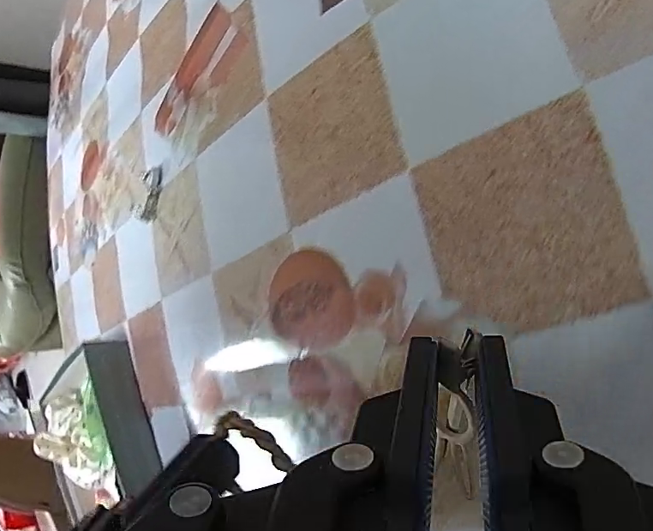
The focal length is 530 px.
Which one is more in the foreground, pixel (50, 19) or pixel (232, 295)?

pixel (232, 295)

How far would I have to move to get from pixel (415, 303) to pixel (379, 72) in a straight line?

roughly 3.4 in

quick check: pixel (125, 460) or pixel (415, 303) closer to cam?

pixel (415, 303)

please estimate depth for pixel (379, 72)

roughly 7.4 in

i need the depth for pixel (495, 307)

roughly 6.2 in

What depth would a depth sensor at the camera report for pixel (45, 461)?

roughly 60.9 in

